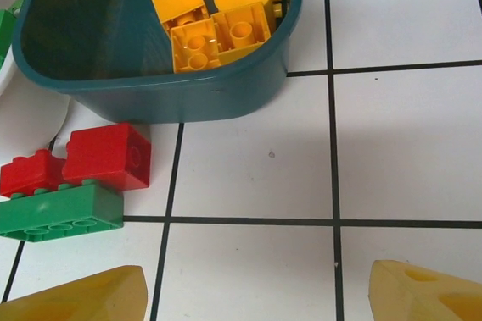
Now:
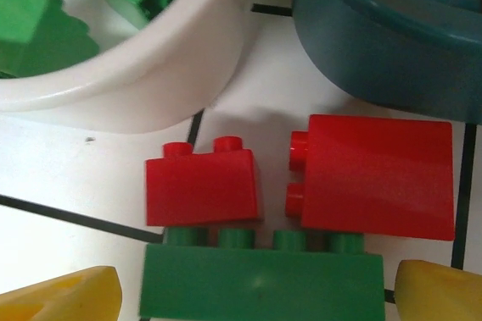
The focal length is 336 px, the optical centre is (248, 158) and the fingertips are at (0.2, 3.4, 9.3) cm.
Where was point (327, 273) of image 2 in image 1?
[71, 196]
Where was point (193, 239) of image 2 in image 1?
[21, 196]
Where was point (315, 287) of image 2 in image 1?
[65, 203]
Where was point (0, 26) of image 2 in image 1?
out of view
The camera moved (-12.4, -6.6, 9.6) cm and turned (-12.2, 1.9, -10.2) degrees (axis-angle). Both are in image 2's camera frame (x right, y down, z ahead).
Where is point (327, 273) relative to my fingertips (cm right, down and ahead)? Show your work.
Match in image 1: (71, 196)
Lens distortion: small
Corrected for the turn = (71, 196) rotated by (12.2, -1.9, 10.2) degrees = (57, 91)
Parallax in x = 57 − 327 = -270 px
Pixels from centre = 57 − 248 = -191 px
Depth = (focal length × move right − pixels from centre × move ahead) ÷ parallax = (336 × (-12.4) − (-191) × 9.6) ÷ (-270) = (-4166.4 − (-1833.6)) ÷ (-270) = -2332.8 ÷ (-270) = 8.6 cm
Right of the camera = (x − centre x) × depth ÷ focal length = (327 − 248) × 8.6 ÷ 336 = 2.0 cm
Down from the camera = (y − centre y) × depth ÷ focal length = (273 − 158) × 8.6 ÷ 336 = 2.9 cm
From the fingertips = (right, down, depth) − fingertips = (2.0, 2.9, 8.6) − (0.2, 3.4, 9.3) = (1.8, -0.5, -0.7) cm
Between the fingers? yes
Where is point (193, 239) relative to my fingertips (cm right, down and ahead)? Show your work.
Match in image 1: (21, 196)
Lens distortion: small
Corrected for the turn = (21, 196) rotated by (12.2, -1.9, 10.2) degrees = (5, 81)
Parallax in x = 5 − 193 = -188 px
Pixels from centre = 5 − 248 = -243 px
Depth = (focal length × move right − pixels from centre × move ahead) ÷ parallax = (336 × (-12.4) − (-243) × 9.6) ÷ (-188) = (-4166.4 − (-2332.8)) ÷ (-188) = -1833.6 ÷ (-188) = 9.8 cm
Right of the camera = (x − centre x) × depth ÷ focal length = (193 − 248) × 9.8 ÷ 336 = -1.6 cm
Down from the camera = (y − centre y) × depth ÷ focal length = (239 − 158) × 9.8 ÷ 336 = 2.4 cm
From the fingertips = (right, down, depth) − fingertips = (-1.6, 2.4, 9.8) − (0.2, 3.4, 9.3) = (-1.8, -1.0, 0.5) cm
Between the fingers? maybe
